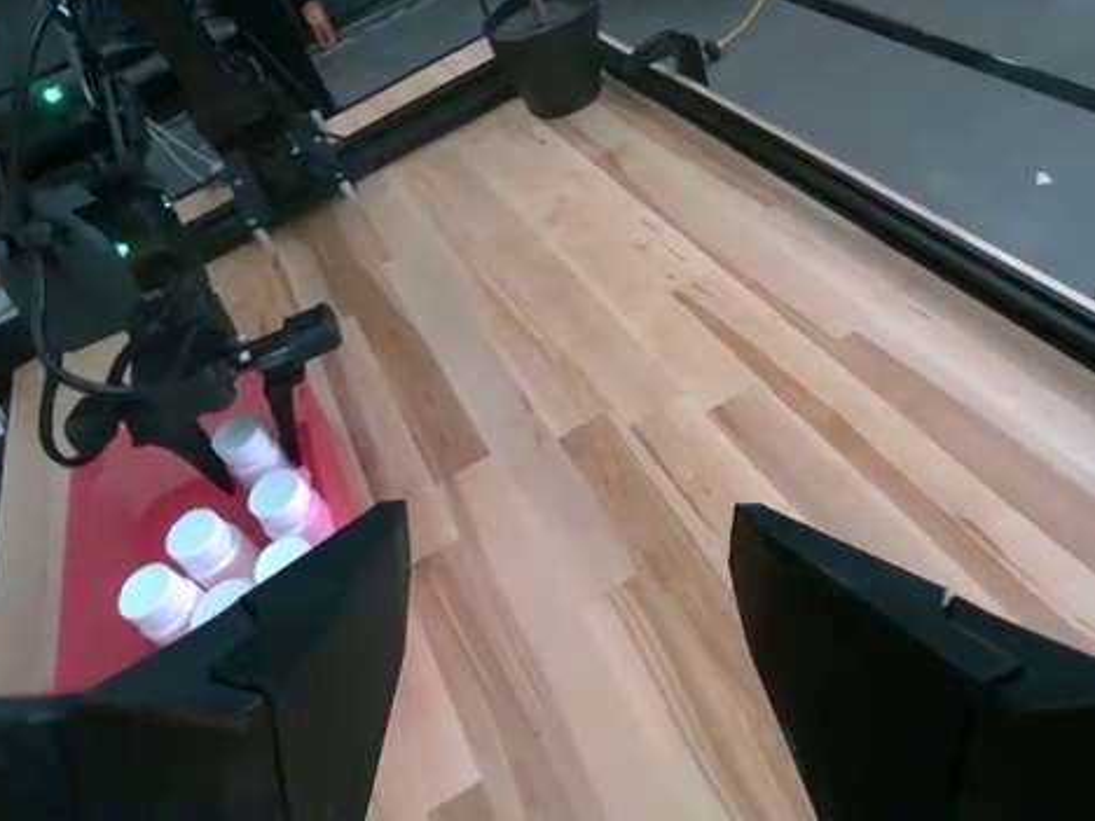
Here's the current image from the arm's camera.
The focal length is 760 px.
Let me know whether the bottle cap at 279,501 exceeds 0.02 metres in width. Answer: Yes
